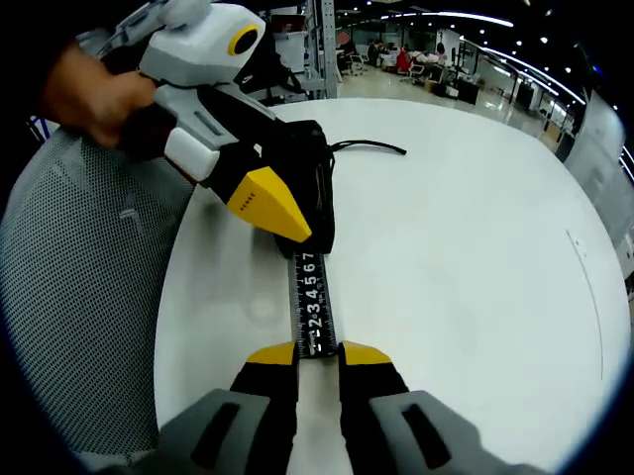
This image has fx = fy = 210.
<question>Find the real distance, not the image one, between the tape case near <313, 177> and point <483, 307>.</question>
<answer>About 6.6 inches</answer>
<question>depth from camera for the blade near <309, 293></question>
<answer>About 5.3 inches</answer>
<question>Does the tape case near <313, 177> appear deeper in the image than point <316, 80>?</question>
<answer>No</answer>
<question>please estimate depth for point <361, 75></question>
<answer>About 130.2 inches</answer>
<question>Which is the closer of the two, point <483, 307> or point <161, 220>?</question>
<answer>Point <483, 307></answer>
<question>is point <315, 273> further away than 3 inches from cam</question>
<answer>Yes</answer>
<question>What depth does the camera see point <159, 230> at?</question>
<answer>About 7.4 inches</answer>
